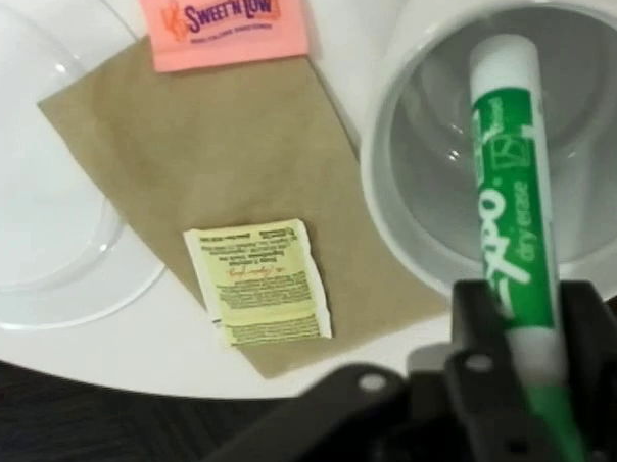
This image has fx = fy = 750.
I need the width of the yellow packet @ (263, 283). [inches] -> 2.2 inches
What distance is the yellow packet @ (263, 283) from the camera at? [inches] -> 13.4 inches
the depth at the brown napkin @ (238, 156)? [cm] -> 31.2 centimeters
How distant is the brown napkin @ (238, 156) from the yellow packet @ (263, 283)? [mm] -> 62 millimeters
